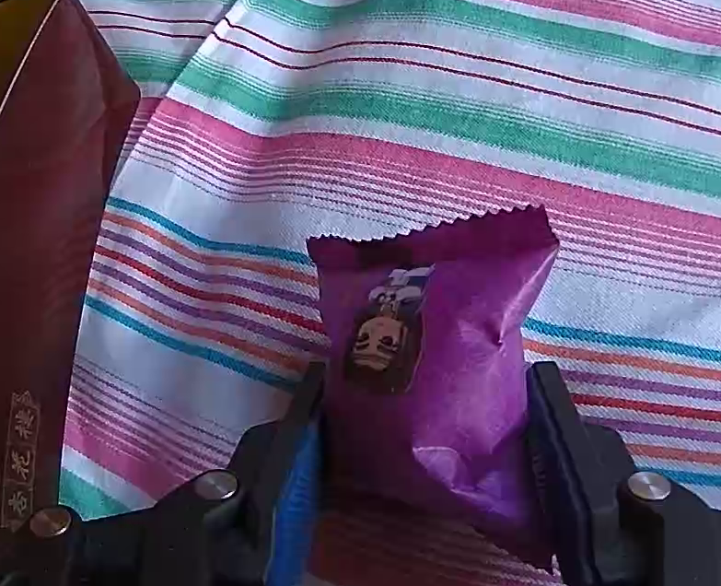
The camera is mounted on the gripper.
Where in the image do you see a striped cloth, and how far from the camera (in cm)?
[535, 46], 15.8 centimetres
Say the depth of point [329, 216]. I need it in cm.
Point [329, 216] sits about 14.5 centimetres away.
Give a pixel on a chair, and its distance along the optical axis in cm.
The camera can't see the chair from here.
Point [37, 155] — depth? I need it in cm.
Somewhere near 12.8 centimetres.
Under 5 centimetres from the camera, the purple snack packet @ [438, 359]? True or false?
False
